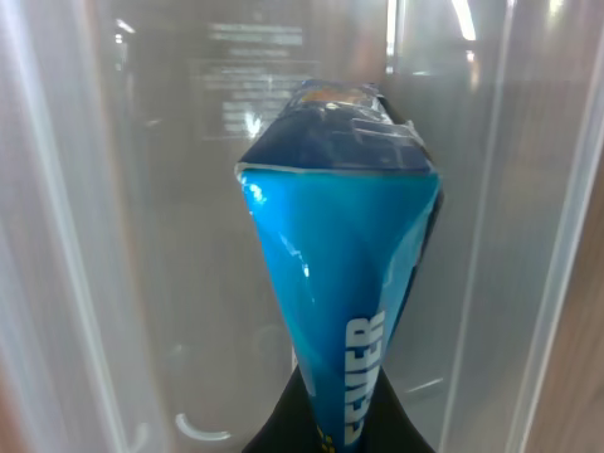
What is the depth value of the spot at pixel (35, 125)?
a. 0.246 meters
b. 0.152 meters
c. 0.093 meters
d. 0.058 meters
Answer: b. 0.152 meters
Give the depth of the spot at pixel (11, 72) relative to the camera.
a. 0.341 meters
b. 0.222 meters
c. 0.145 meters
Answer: c. 0.145 meters
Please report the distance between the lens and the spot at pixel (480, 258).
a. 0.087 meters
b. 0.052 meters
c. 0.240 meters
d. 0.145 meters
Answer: c. 0.240 meters
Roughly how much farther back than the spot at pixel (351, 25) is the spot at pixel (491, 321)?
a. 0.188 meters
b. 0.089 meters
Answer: b. 0.089 meters
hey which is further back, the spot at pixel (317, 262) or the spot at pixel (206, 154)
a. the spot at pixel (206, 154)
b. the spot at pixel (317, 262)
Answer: a. the spot at pixel (206, 154)
